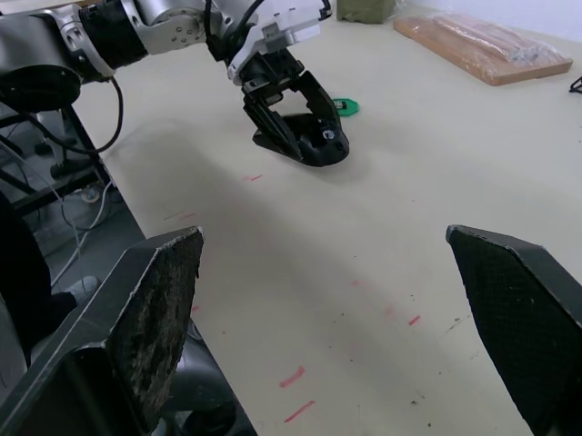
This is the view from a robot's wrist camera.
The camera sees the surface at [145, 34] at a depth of 349 millimeters.
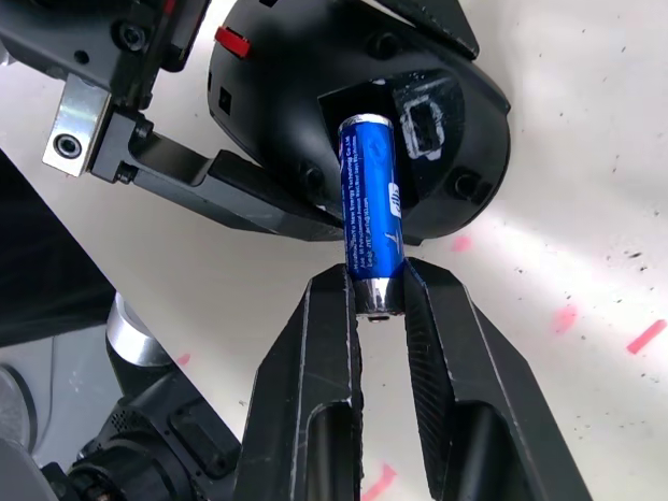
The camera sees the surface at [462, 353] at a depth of 65 millimeters.
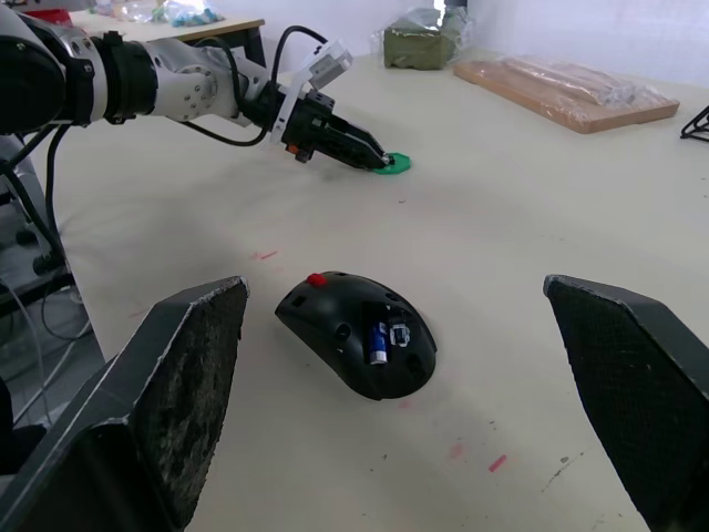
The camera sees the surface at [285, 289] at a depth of 310 millimeters.
